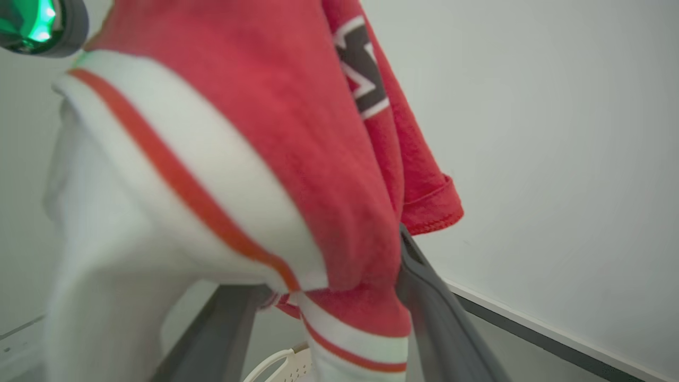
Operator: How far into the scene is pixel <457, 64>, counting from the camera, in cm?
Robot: 49.3cm
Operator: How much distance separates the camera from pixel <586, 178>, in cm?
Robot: 43.2cm
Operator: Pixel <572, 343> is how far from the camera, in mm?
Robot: 546mm
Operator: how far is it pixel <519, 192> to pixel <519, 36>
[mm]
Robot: 281mm
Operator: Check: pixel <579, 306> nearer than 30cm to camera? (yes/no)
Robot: no
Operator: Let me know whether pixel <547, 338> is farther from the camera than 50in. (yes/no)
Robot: no
